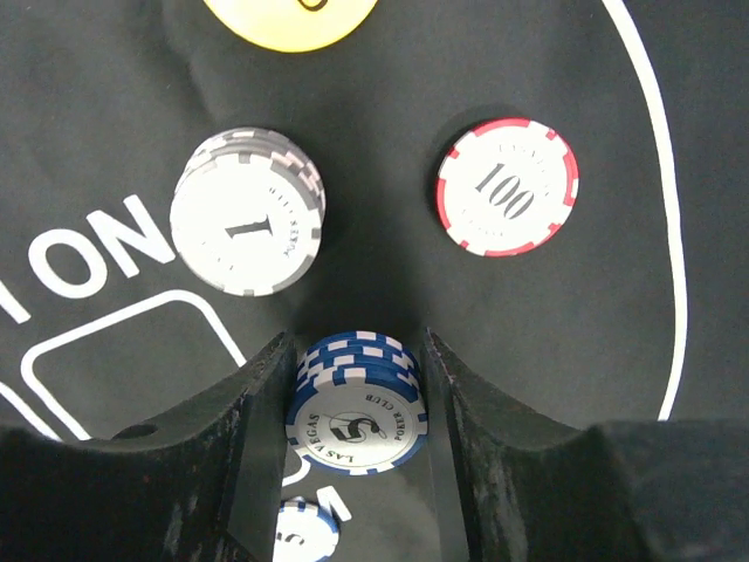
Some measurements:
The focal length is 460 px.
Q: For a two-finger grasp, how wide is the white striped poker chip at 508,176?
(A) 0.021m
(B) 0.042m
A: B
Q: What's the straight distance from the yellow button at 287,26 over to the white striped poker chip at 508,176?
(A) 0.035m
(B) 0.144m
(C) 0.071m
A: C
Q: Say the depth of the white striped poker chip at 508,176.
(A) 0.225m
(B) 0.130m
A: B
